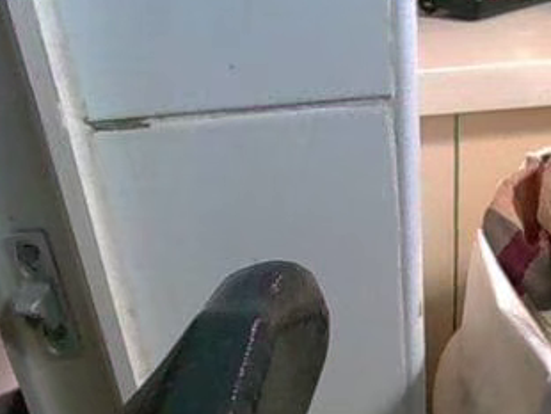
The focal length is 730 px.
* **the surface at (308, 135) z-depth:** 30.3 centimeters
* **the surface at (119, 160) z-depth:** 29.9 centimeters
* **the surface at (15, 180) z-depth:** 29.7 centimeters
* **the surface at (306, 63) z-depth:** 28.8 centimeters
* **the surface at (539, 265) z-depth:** 36.7 centimeters
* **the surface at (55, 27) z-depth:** 27.3 centimeters
